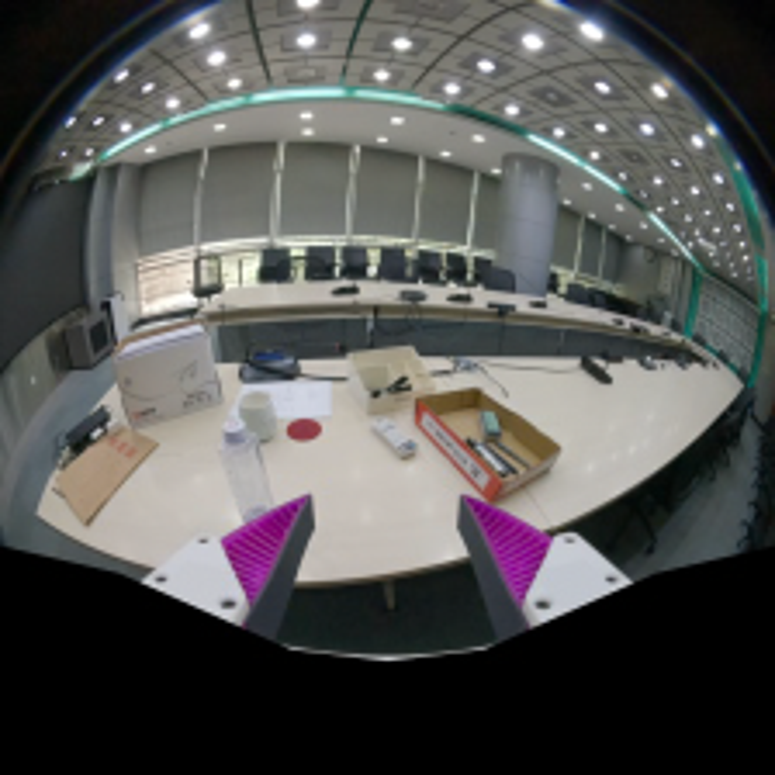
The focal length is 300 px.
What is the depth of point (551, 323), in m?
2.48
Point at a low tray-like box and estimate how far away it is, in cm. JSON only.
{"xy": [368, 371], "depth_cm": 88.7}
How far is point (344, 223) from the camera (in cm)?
487.8
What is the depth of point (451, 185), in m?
5.10
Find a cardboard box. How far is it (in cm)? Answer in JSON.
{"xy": [164, 371], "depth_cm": 64.5}
